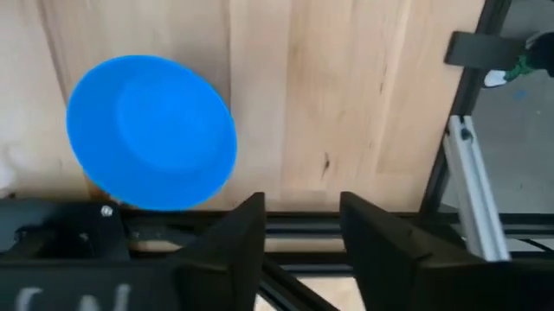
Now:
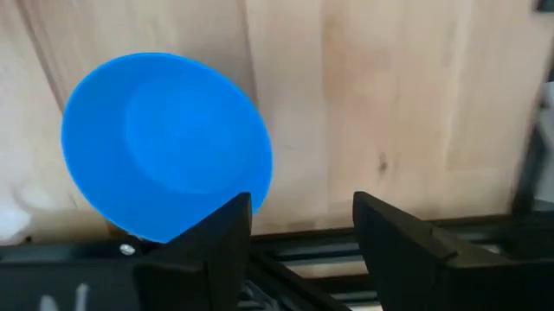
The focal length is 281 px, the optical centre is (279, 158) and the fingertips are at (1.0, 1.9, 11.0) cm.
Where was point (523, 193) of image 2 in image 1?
[429, 197]
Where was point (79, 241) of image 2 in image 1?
[60, 200]
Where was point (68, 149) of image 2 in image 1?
[71, 130]
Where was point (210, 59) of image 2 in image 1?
[196, 60]
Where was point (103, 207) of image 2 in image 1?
[99, 178]
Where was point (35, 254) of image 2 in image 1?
[19, 208]
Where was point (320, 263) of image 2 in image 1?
[272, 239]
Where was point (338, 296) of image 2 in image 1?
[285, 267]
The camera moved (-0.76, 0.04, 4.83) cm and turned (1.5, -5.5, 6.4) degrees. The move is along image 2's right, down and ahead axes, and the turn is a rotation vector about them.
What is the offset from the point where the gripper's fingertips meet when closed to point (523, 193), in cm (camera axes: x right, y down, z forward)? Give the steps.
In image 1: (429, 197)
Lens distortion: small
With the camera's turn undone = (429, 197) rotated by (-1.5, 5.5, -6.4) degrees = (470, 187)
Parallax in x = 470 - 523 = -53 px
Pixels from centre = 470 - 279 = 191 px
Depth = (focal length · move right - pixels from centre · move ahead) / parallax = (281 · (-0.76) - 191 · 4.83) / (-53) = (-213.56 - 922.53) / (-53) = -1136.09 / (-53) = 21.4 cm
Right of the camera ≈ 18.8 cm
Down from the camera ≈ 2.8 cm
Offset = (right, down, depth) - fingertips = (18.8, 2.8, 21.4) - (1.0, 1.9, 11.0) = (17.8, 0.9, 10.4) cm
Between the fingers? no
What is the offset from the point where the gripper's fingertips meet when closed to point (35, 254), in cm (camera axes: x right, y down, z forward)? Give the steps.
In image 1: (19, 208)
Lens distortion: small
With the camera's turn undone = (19, 208) rotated by (-1.5, 5.5, -6.4) degrees = (71, 237)
Parallax in x = 71 - 35 = 36 px
Pixels from centre = 71 - 279 = -208 px
Depth = (focal length · move right - pixels from centre · move ahead) / parallax = (281 · (-0.76) - (-208) · 4.83) / 36 = (-213.56 - (-1004.64)) / 36 = 791.08 / 36 = 22.0 cm
Right of the camera ≈ -19.3 cm
Down from the camera ≈ 7.7 cm
Offset = (right, down, depth) - fingertips = (-19.3, 7.7, 22.0) - (1.0, 1.9, 11.0) = (-20.3, 5.8, 11.0) cm
Between the fingers? no
